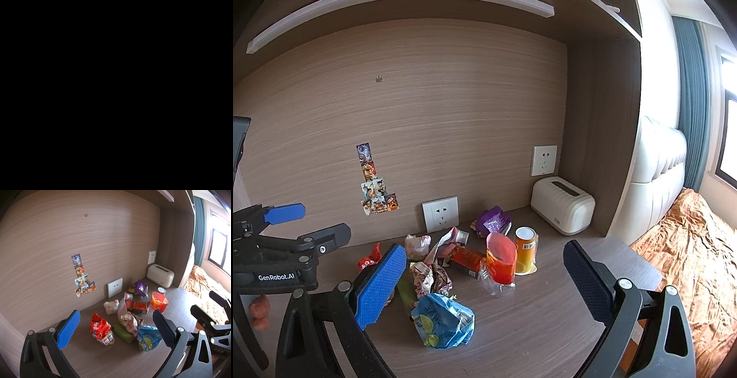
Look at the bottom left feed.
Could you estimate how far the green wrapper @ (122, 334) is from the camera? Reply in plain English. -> About 26.6 cm.
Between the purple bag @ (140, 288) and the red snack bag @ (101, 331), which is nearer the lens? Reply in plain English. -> That's the red snack bag.
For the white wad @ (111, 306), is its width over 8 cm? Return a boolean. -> false
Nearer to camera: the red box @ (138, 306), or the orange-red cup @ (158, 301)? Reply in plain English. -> The orange-red cup.
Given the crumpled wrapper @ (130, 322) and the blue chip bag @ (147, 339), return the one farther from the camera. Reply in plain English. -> My answer is the crumpled wrapper.
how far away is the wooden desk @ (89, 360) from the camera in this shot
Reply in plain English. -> I'd say 20.6 cm.
